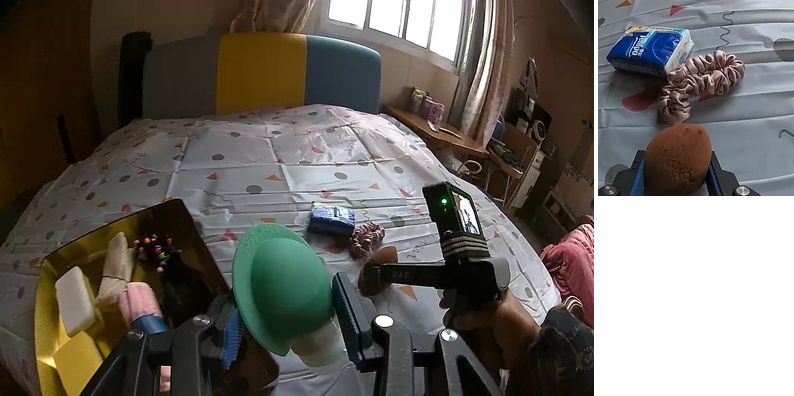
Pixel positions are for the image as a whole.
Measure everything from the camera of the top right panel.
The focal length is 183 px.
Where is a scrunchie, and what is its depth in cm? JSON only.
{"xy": [700, 82], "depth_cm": 13.5}
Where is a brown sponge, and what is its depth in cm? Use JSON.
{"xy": [677, 165], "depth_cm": 9.4}
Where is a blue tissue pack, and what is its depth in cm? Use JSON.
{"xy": [646, 53], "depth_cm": 15.7}
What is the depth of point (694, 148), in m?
0.09
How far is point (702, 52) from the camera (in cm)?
17.3
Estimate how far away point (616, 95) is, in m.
0.18
